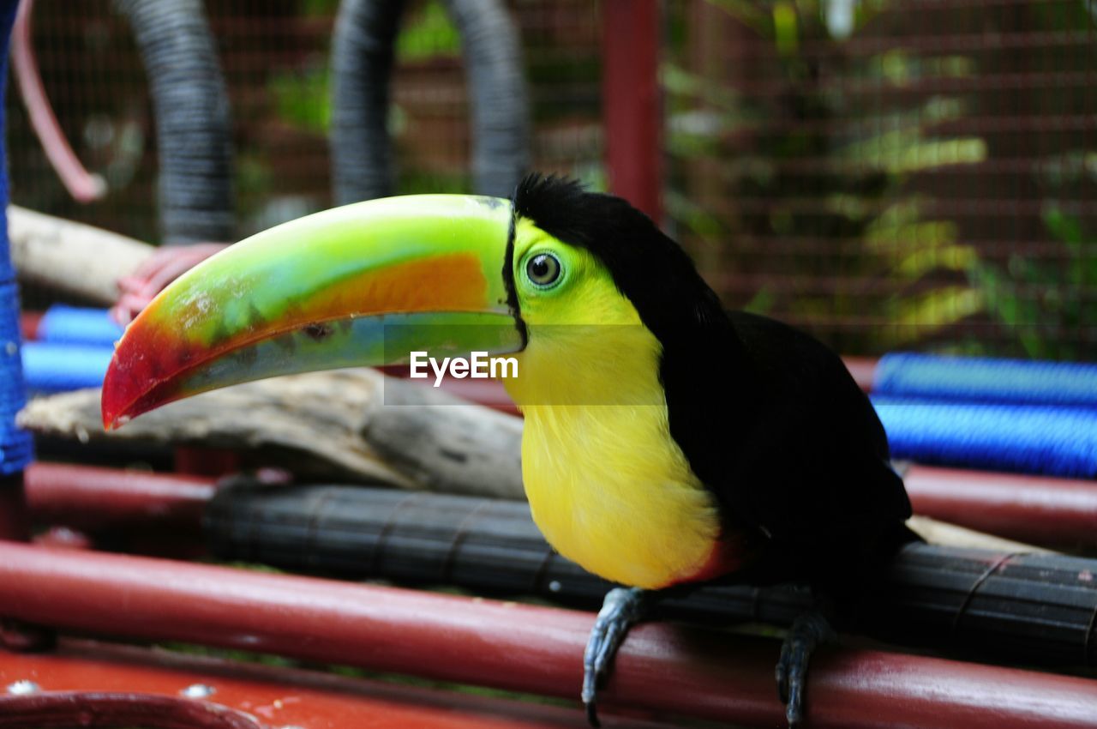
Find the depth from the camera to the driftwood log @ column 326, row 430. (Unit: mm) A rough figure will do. approximately 762 mm
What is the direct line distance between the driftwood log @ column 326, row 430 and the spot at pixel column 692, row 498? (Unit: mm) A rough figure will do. approximately 271 mm
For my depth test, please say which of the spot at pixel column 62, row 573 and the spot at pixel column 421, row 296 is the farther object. the spot at pixel column 62, row 573
